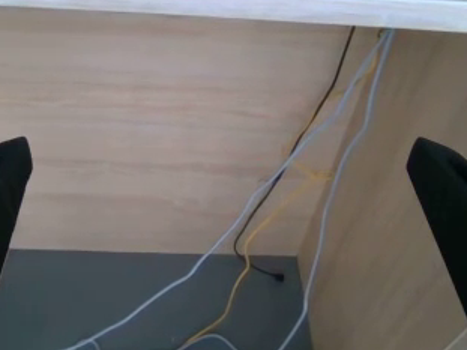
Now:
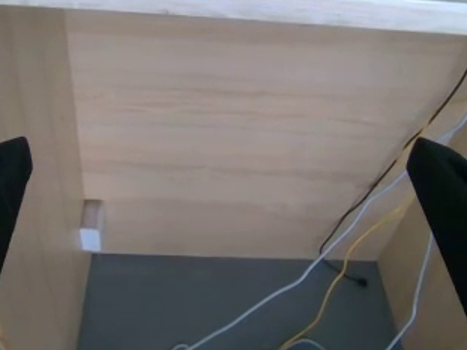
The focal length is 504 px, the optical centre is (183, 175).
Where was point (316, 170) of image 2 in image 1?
[213, 164]
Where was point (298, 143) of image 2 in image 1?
[188, 136]
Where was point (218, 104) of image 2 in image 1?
[99, 97]
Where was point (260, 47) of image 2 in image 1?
[128, 40]
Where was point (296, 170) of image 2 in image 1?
[193, 164]
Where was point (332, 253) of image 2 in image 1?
[244, 247]
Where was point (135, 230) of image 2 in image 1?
[47, 225]
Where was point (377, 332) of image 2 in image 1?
[287, 328]
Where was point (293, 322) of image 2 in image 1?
[202, 317]
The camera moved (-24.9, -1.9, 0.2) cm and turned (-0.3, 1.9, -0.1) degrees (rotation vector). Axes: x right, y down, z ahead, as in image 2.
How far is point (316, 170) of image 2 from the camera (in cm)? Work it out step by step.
In image 1: (213, 164)
Lens distortion: small
Corrected for the turn = (213, 164) rotated by (0.3, -1.9, 0.1) degrees = (196, 161)
Disparity in x = 196 − 316 = -120 px
Pixels from centre = 196 − 183 = 13 px
Depth = (focal length × move right − pixels from centre × move ahead) / disparity = (504 × (-24.9) − 13 × 0.2) / (-120) = (-12549.6 − 2.6) / (-120) = -12552.2 / (-120) = 104.6 cm
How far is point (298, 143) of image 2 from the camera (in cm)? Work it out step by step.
In image 1: (188, 136)
Lens distortion: small
Corrected for the turn = (188, 136) rotated by (0.3, -1.9, 0.1) degrees = (171, 133)
Disparity in x = 171 − 298 = -127 px
Pixels from centre = 171 − 183 = -12 px
Depth = (focal length × move right − pixels from centre × move ahead) / disparity = (504 × (-24.9) − (-12) × 0.2) / (-127) = (-12549.6 − (-2.4)) / (-127) = -12547.2 / (-127) = 98.8 cm
